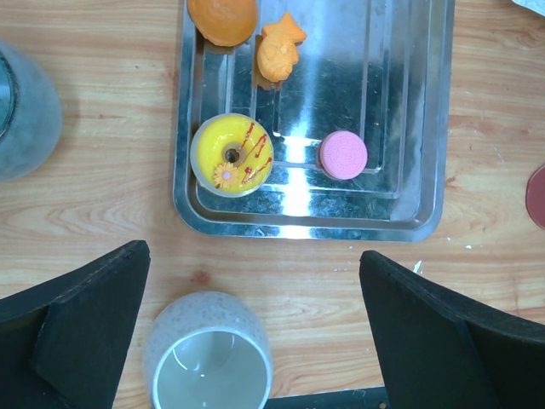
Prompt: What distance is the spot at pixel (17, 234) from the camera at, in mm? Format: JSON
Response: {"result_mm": 282}

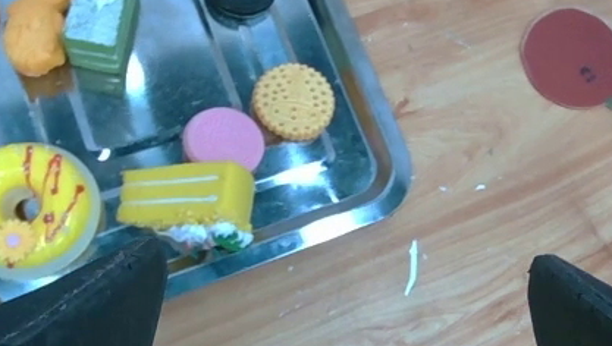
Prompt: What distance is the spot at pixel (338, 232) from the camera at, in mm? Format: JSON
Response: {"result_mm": 365}

